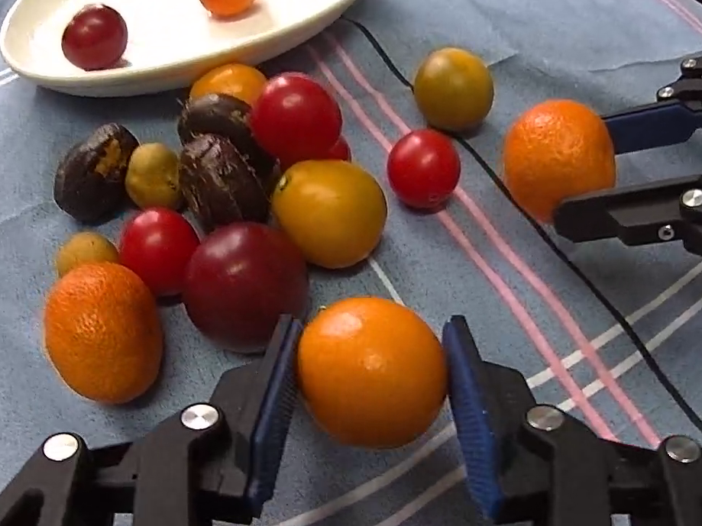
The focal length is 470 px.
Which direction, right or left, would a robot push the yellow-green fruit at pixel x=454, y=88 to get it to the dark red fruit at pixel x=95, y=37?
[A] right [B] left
B
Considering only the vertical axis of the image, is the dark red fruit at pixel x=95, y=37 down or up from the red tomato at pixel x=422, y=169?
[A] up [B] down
A
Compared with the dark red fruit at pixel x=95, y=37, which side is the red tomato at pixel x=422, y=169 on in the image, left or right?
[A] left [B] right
B
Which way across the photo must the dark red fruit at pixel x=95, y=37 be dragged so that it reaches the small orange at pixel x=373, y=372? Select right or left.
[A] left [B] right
B
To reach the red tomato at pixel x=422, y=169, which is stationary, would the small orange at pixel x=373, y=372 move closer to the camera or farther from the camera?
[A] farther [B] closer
A
